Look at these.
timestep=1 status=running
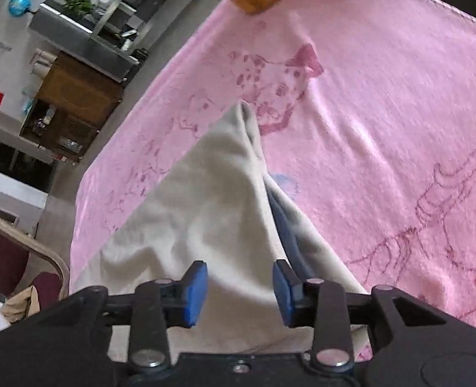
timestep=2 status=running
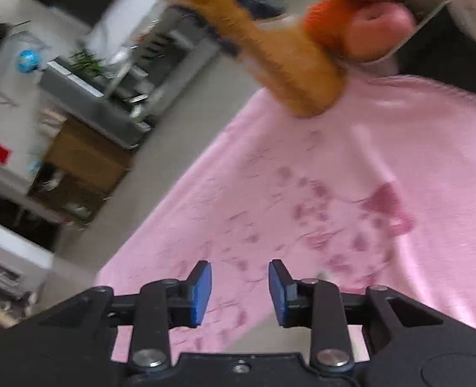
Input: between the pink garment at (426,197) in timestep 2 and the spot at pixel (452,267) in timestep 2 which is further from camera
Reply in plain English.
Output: Checking the pink garment at (426,197) in timestep 2 against the spot at pixel (452,267) in timestep 2, the farther from the camera turns out to be the pink garment at (426,197) in timestep 2.
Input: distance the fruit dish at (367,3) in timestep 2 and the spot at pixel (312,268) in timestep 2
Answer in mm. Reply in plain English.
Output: The estimated distance from the spot at pixel (312,268) in timestep 2 to the fruit dish at (367,3) in timestep 2 is 303 mm.
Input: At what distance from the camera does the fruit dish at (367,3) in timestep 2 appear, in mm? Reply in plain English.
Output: The camera is separated from the fruit dish at (367,3) in timestep 2 by 295 mm.
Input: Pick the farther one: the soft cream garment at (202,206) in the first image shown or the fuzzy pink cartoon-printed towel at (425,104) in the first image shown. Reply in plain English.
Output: In terms of distance to the camera, between the soft cream garment at (202,206) in the first image shown and the fuzzy pink cartoon-printed towel at (425,104) in the first image shown the larger belongs to the soft cream garment.
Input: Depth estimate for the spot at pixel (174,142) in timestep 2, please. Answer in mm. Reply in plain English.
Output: The spot at pixel (174,142) in timestep 2 has a depth from the camera of 1854 mm.
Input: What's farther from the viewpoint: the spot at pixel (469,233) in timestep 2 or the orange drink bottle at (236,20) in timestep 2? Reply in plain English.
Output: In terms of distance to the camera, between the spot at pixel (469,233) in timestep 2 and the orange drink bottle at (236,20) in timestep 2 the larger belongs to the orange drink bottle at (236,20) in timestep 2.
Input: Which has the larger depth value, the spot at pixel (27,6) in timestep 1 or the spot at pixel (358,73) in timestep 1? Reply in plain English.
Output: Of the spot at pixel (27,6) in timestep 1 and the spot at pixel (358,73) in timestep 1, the more distant from the viewpoint is the spot at pixel (27,6) in timestep 1.
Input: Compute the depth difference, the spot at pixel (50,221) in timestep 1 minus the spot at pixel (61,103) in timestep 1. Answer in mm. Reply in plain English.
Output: Along the viewing axis, the spot at pixel (50,221) in timestep 1 lies beyond the spot at pixel (61,103) in timestep 1 by 743 mm.
